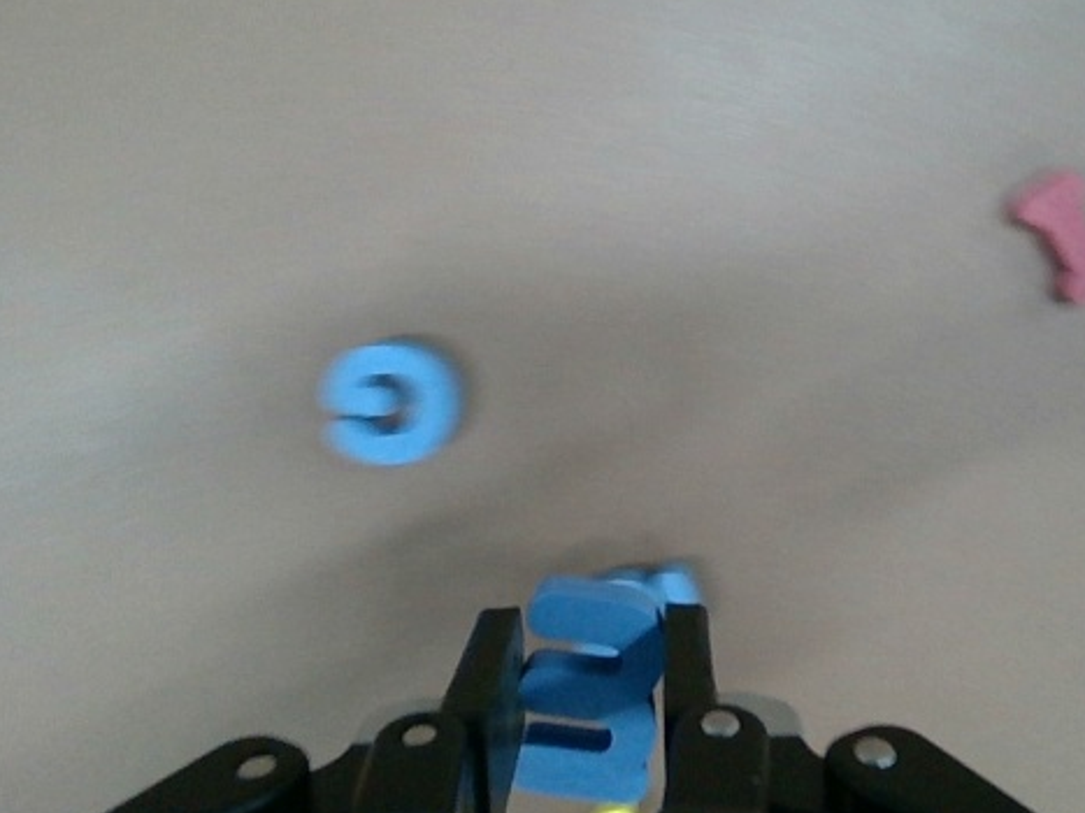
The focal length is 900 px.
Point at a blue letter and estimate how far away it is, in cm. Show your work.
Pixel: (593, 681)
Edge pixels: (583, 797), (600, 581)
Size in pixels = √((600 − 583)² + (797 − 581)²) = 217 px
Real size ≈ 3.6 cm
Depth = focal length × real size ÷ size in pixels = 900 × 3.6 ÷ 217 = 14.9 cm
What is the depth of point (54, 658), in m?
0.24
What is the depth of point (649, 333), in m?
0.23
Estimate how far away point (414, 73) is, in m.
0.21
